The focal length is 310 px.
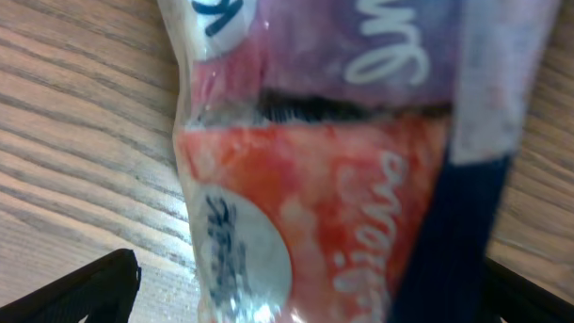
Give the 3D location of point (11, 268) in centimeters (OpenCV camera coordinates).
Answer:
(-13.1, 5.1, 14.2)

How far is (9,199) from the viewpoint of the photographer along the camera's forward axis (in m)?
0.128

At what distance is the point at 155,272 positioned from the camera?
141mm

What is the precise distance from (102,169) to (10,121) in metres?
0.038

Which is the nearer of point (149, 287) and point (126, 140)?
point (126, 140)

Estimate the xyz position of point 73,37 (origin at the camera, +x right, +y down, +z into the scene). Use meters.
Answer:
(-0.075, -0.043, 0.104)

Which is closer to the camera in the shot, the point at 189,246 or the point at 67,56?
the point at 67,56

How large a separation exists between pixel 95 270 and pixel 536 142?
0.154 meters

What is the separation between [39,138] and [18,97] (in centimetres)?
1.7

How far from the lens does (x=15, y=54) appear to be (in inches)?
4.20

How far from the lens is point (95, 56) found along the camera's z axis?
107 mm

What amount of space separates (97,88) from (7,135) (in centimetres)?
4.4

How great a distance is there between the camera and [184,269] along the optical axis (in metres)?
0.140

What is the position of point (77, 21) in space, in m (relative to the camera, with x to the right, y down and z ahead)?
(-0.072, -0.048, 0.103)

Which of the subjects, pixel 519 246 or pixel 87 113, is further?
pixel 519 246

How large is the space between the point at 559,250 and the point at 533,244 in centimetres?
1.3

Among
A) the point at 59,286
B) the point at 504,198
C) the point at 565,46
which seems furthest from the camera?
the point at 504,198

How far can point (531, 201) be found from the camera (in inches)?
4.99

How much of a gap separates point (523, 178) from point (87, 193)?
180 mm

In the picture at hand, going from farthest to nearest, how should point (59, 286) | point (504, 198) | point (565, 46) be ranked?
point (504, 198) → point (565, 46) → point (59, 286)

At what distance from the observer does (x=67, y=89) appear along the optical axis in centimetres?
11.1

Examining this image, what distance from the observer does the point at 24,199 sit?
0.421ft

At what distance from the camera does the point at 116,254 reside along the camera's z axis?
8.7 cm
